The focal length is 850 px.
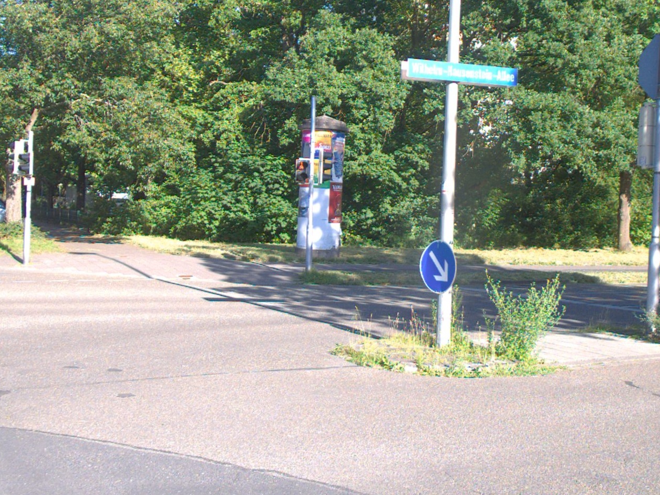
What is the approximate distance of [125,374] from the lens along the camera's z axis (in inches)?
311

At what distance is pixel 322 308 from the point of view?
14.3 meters

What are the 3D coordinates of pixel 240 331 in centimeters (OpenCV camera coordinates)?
(-114, 102, 1087)

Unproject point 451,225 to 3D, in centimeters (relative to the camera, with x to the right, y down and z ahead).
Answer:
(490, -84, 3436)

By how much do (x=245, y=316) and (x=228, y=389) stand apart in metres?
5.20

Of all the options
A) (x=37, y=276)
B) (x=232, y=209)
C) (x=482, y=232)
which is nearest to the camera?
(x=37, y=276)

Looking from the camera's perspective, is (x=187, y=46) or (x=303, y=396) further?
(x=187, y=46)

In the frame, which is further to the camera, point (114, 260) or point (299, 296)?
point (114, 260)

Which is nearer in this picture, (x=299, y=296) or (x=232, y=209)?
(x=299, y=296)

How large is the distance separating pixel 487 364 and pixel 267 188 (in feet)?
79.5

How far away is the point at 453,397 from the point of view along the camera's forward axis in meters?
7.53

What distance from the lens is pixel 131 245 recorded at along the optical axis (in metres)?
29.2

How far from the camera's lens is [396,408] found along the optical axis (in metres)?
6.97

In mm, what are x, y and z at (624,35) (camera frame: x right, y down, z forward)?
(11150, -7645, 31756)

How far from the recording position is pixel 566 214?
1678 inches

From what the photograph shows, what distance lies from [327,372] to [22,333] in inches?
154

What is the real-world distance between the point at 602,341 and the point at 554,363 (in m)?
2.27

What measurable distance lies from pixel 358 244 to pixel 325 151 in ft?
25.2

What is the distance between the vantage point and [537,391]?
806cm

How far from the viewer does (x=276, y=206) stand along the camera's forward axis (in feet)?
108

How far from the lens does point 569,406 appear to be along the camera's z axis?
7418mm

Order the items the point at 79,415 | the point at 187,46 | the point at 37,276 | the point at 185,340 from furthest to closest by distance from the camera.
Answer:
the point at 187,46 > the point at 37,276 > the point at 185,340 > the point at 79,415

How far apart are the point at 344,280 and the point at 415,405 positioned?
13812 mm
